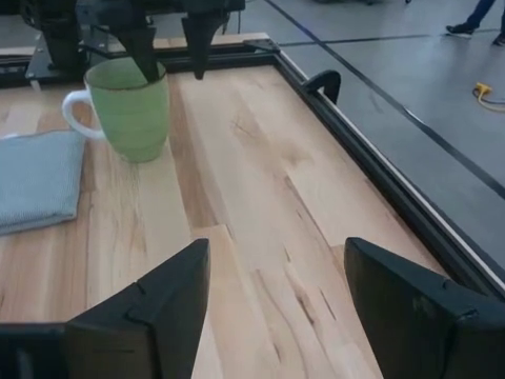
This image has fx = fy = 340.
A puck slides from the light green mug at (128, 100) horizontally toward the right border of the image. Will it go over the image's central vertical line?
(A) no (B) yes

B

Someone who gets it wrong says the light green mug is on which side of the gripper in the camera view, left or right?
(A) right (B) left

A

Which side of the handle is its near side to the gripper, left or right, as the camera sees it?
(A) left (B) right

B

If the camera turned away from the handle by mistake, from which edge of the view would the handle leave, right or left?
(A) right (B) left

B

